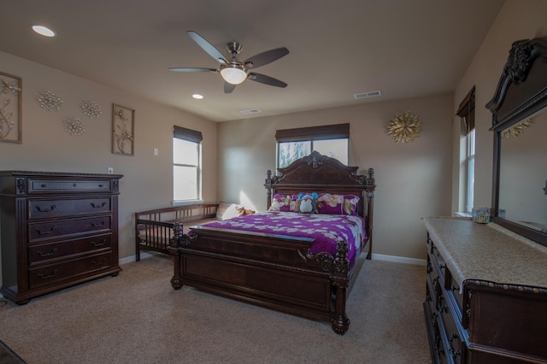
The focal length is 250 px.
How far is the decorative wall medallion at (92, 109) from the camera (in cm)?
361.0
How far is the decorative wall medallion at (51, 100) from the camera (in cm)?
318.6
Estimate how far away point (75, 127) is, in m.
3.430
